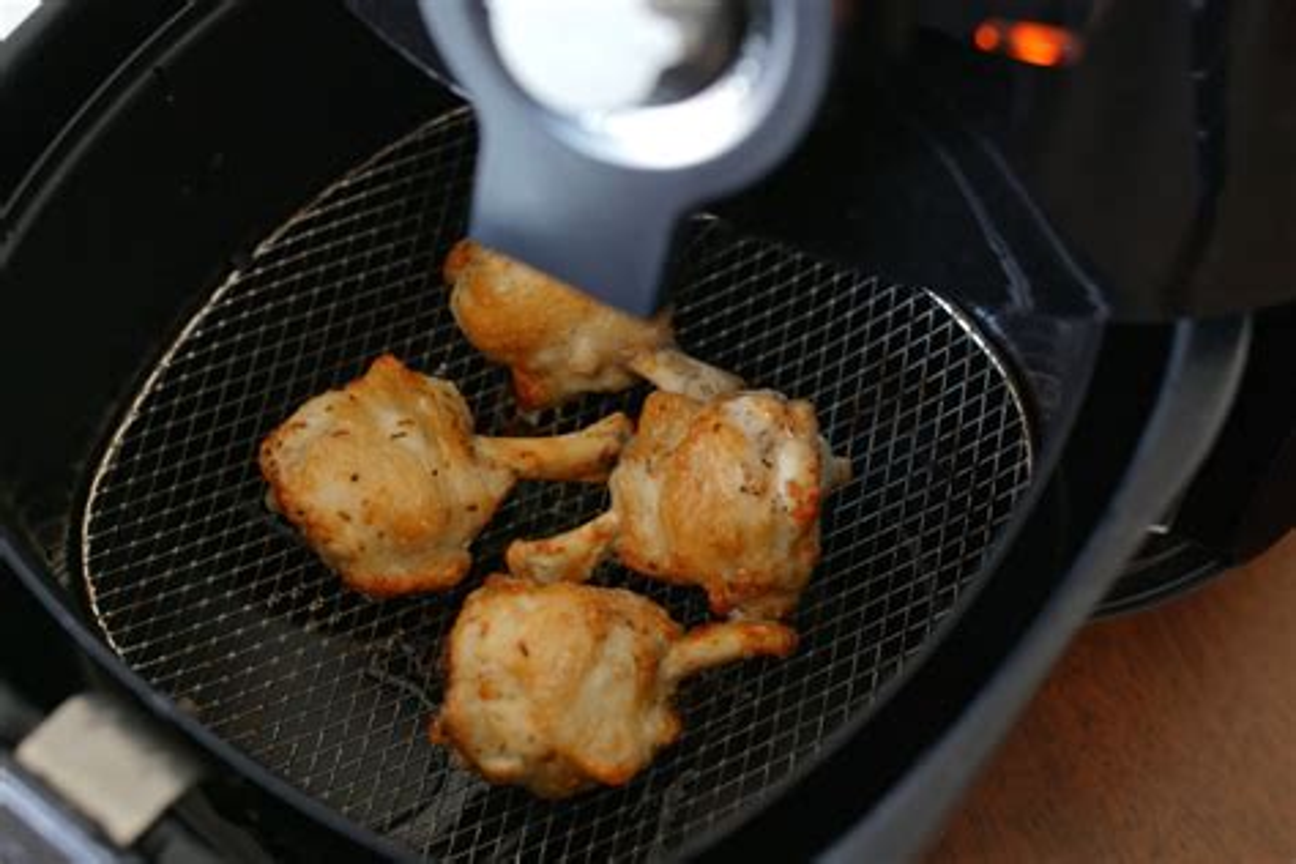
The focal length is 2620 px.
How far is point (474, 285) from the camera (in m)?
0.616
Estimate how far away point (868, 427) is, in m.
0.618
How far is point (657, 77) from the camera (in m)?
0.457
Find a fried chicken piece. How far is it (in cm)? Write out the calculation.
Position in the image: (408, 477)
Opposite edges: (269, 490), (616, 455)
Span in the image = sqrt((616 - 269)^2 + (490 - 455)^2) = 349 px
Real span ≈ 8.0 cm
Distance = focal length * real span / span in the image = 2620 * 8.0 / 349 = 60.1 cm
